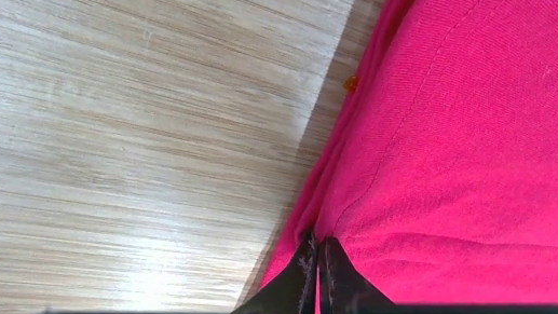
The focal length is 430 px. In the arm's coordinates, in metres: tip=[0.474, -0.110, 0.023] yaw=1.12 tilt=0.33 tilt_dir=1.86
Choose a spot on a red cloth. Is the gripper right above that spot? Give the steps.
Red cloth: pixel (495, 167)
Going straight down, the gripper lands at: (316, 231)
Gap right in the picture ≈ 0.065 m
Gap up in the picture ≈ 0.020 m
Picture right, in the arm's axes = (cos(yaw), sin(yaw)) = (cos(1.12), sin(1.12)) = (0.436, 0.900)
Picture up, in the arm's axes = (-sin(yaw), cos(yaw)) = (-0.900, 0.436)
Move = gap right × picture right + gap up × picture up = 0.065 × (0.436, 0.900) + 0.020 × (-0.900, 0.436) = (0.010, 0.067) m
Goal = tip + move = (0.474, -0.110) + (0.010, 0.067) = (0.484, -0.043) m
Length of the move = √(0.010² + 0.067²) = 0.068 m
Lined up (within 0.02 m)? 0.068 ≥ 0.02, so no
